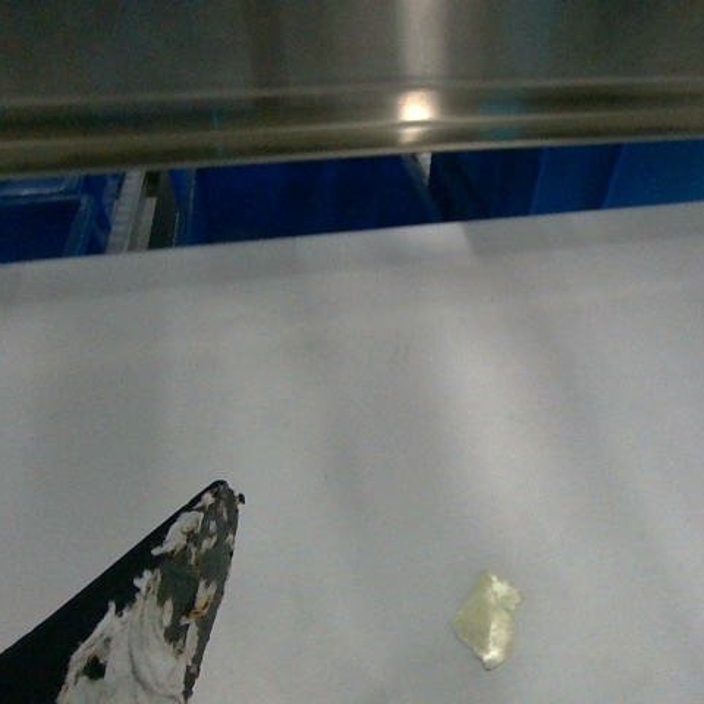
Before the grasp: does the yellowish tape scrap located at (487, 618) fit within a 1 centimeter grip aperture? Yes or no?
No.
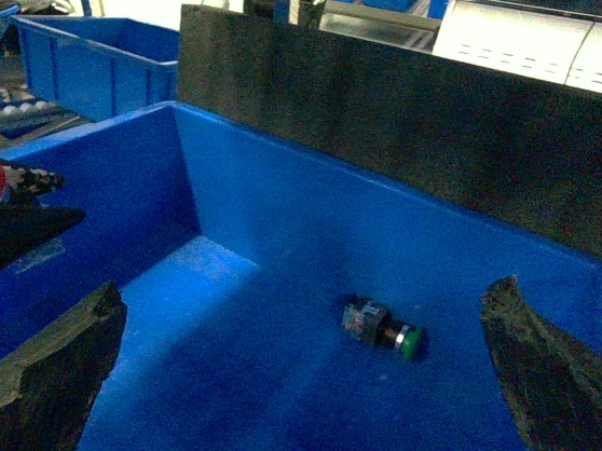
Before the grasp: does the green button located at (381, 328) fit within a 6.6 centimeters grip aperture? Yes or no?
Yes.
